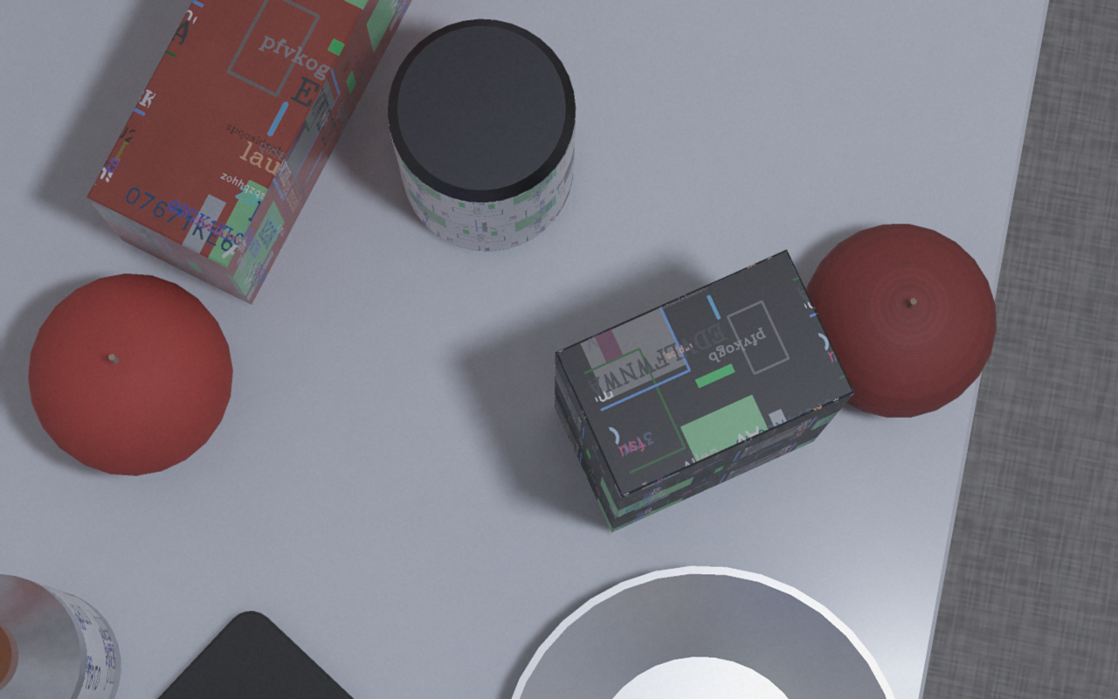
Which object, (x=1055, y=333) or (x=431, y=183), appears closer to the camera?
(x=431, y=183)

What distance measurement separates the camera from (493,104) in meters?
1.041

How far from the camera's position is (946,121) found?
115.3cm

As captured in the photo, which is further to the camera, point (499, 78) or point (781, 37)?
point (781, 37)

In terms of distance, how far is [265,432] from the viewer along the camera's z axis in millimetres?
1132

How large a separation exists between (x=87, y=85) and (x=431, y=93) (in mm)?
192

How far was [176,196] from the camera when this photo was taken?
41.53 inches

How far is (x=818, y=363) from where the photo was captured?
97.9 centimetres

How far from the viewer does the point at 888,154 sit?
115.1 centimetres

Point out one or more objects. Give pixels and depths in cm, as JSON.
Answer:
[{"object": "can", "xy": [484, 133], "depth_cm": 103.9}]

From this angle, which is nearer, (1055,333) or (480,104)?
(480,104)

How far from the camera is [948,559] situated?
5.866 feet

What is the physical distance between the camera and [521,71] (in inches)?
41.06

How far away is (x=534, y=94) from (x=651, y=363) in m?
0.129

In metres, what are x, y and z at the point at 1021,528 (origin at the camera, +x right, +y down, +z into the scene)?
(0.312, 0.120, 1.791)

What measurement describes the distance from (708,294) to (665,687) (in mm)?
207

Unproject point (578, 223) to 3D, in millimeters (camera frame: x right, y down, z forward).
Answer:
(8, -54, 1146)

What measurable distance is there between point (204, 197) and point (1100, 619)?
917 mm
